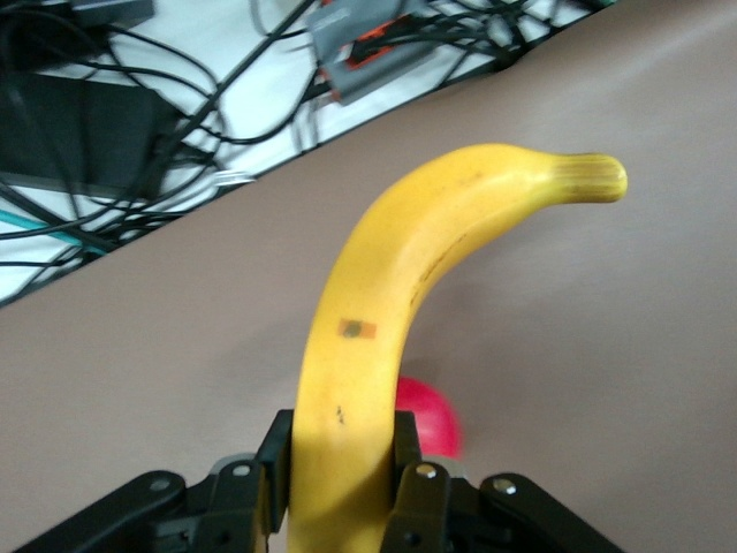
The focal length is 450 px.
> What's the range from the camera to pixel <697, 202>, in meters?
About 0.338 meters.
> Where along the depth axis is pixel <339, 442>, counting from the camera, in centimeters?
About 12.9 centimeters.
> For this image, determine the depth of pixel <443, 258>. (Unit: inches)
5.9 inches.
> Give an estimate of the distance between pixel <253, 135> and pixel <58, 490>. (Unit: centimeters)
About 29.8 centimeters, straight-line.
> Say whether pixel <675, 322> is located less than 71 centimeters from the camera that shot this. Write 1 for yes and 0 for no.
1
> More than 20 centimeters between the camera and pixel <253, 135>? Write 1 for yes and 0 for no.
1
